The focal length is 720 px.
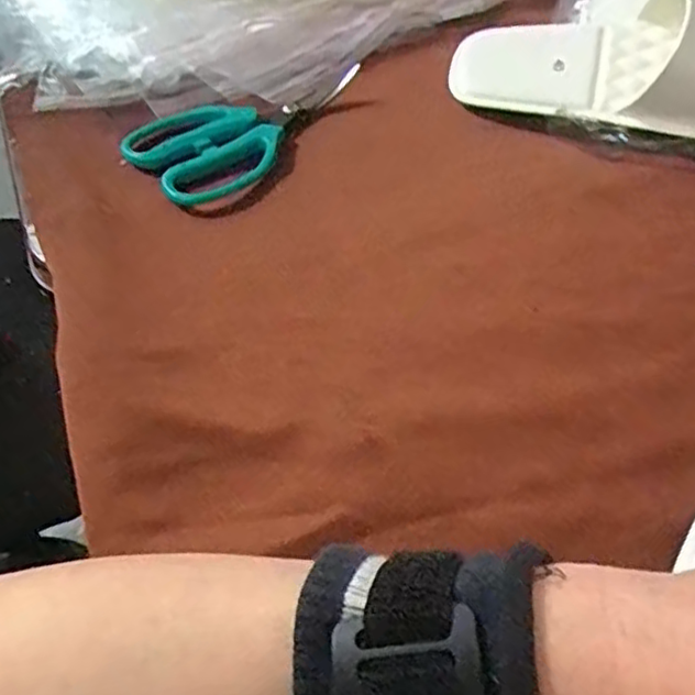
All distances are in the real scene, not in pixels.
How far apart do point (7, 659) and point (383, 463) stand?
0.145 m

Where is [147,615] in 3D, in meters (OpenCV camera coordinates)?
(-0.053, 0.071, 0.190)

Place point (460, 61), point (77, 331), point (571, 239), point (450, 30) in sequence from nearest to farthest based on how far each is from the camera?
1. point (77, 331)
2. point (571, 239)
3. point (460, 61)
4. point (450, 30)

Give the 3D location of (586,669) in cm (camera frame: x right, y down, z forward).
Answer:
(5.3, 7.1, 15.8)

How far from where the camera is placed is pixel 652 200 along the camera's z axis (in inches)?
15.39

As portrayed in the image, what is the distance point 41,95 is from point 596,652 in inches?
17.87

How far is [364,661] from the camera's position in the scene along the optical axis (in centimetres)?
16.9

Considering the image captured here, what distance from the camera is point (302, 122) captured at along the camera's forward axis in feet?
1.437

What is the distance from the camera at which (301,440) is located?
0.292 m

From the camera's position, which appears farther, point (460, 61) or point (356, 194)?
point (460, 61)

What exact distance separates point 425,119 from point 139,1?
0.692ft

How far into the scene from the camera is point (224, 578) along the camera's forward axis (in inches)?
7.94

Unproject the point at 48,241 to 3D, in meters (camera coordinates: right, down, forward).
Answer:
(-0.154, -0.055, 0.371)

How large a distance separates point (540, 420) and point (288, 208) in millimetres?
178

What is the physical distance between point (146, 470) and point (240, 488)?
40mm

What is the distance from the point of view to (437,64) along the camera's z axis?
0.484 metres

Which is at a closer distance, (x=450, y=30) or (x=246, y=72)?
(x=246, y=72)

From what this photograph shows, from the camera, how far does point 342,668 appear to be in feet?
0.558

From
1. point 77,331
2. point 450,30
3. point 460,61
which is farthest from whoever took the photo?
point 450,30

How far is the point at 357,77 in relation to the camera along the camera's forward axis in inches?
18.37

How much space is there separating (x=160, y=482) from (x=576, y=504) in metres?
0.162

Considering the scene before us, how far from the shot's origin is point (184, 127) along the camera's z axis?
1.392ft
